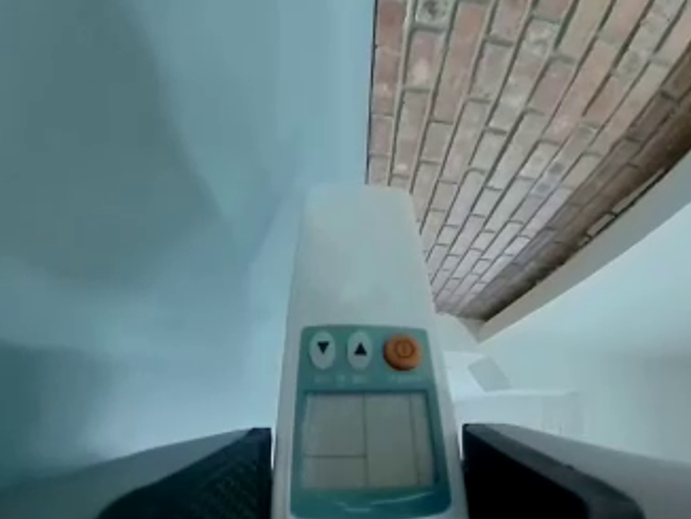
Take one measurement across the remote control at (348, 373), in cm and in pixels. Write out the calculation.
True size ≈ 5.0 cm
Endpoints: (282, 373), (446, 373)
Size in pixels = 446 - 282 = 164 px
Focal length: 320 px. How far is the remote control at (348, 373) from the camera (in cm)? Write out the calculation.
Distance from the camera = focal length · true size / size in pixels = 320 · 5.0 / 164 = 9.8 cm
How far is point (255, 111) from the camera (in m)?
0.140
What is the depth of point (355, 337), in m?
0.097
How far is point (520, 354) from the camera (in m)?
1.513
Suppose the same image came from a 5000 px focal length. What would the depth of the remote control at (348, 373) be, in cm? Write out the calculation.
Distance from the camera = focal length · true size / size in pixels = 5000 · 5.0 / 164 = 152.4 cm
